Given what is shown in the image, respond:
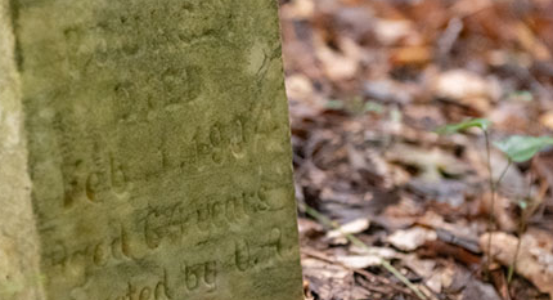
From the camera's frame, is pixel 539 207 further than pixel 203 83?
Yes

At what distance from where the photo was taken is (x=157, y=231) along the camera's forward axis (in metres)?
2.04

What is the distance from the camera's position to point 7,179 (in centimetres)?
181

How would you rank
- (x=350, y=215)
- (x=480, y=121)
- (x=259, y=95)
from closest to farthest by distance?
(x=259, y=95), (x=480, y=121), (x=350, y=215)

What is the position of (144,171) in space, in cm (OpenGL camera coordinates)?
(-28, -5, -199)

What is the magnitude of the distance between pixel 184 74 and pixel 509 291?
1.54 metres

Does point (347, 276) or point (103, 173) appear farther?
point (347, 276)

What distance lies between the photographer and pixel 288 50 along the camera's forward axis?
16.5ft

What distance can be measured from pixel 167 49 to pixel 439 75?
3.23 m

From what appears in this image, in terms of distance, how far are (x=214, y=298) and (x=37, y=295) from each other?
50 cm

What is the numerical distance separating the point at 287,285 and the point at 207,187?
0.39 metres

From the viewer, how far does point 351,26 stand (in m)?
5.47

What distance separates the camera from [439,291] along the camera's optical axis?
2.99 meters

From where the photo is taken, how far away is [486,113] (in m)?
4.57

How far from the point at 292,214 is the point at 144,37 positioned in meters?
0.66

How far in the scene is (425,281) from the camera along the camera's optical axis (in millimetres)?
3019

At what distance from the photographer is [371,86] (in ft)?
15.6

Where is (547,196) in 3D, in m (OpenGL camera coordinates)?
(1.06, -0.18, -3.79)

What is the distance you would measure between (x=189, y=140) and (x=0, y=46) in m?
0.52

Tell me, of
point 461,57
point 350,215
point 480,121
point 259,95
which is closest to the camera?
point 259,95

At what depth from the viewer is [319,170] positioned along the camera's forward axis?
370 cm

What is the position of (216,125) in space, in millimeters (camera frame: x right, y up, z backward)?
(-138, 56, -2142)

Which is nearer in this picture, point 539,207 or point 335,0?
point 539,207
